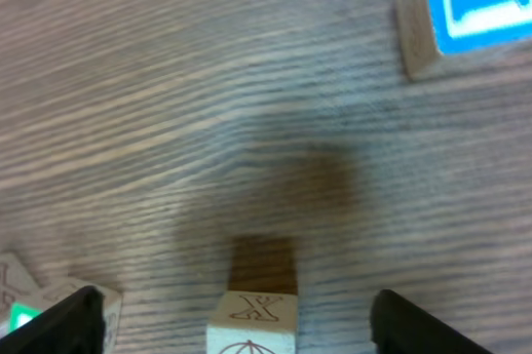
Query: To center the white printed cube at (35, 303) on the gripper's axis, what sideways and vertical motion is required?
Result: You'd move 83 millimeters left and 26 millimeters down.
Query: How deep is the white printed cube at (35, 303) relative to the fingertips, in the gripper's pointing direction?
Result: Estimated 26 millimeters.
